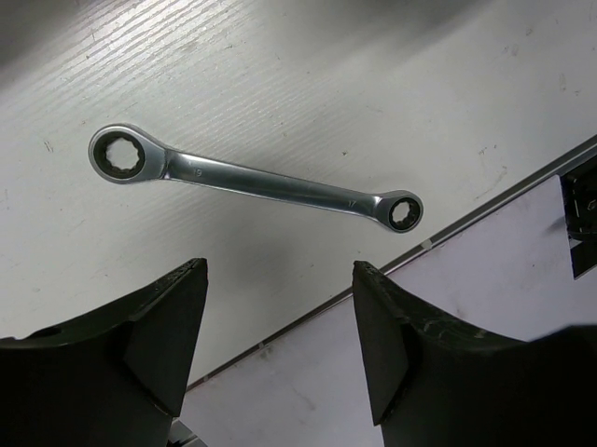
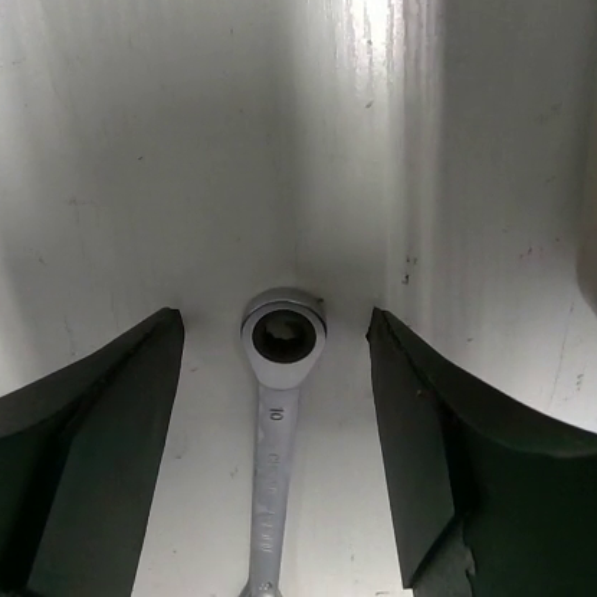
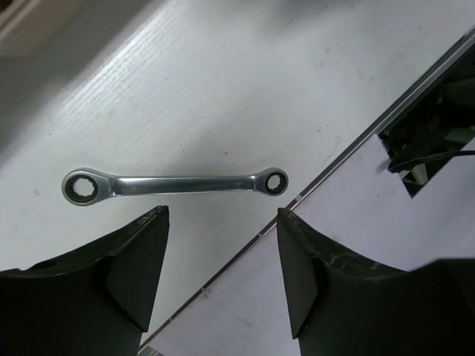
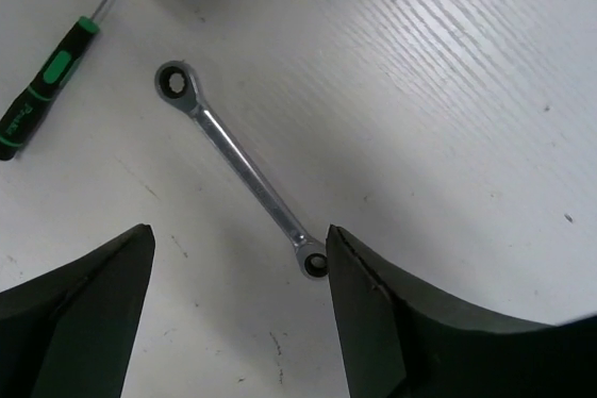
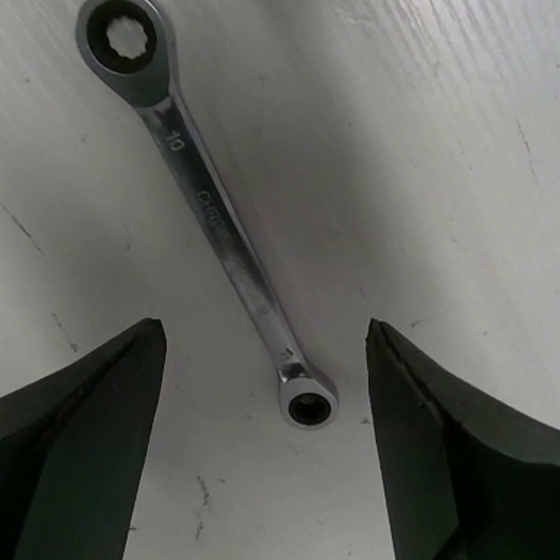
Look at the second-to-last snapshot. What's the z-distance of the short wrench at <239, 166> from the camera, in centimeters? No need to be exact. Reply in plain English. The estimated depth of the short wrench at <239, 166> from the camera is 22 cm.
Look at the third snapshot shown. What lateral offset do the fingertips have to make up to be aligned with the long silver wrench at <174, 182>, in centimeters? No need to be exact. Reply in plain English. The left/right gap between the gripper fingers and the long silver wrench at <174, 182> measures 5 cm to the left.
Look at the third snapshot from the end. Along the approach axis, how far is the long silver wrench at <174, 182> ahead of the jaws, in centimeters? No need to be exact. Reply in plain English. The approach depth from the fingertips to the long silver wrench at <174, 182> is about 11 cm.
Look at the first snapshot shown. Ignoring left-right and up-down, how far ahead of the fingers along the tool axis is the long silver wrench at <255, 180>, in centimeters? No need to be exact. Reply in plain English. The approach depth from the fingertips to the long silver wrench at <255, 180> is about 10 cm.
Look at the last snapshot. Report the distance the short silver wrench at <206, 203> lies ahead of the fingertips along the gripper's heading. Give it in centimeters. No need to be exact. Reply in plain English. Projected onto the approach axis, the distance from the fingertips to the short silver wrench at <206, 203> comes to 3 cm.
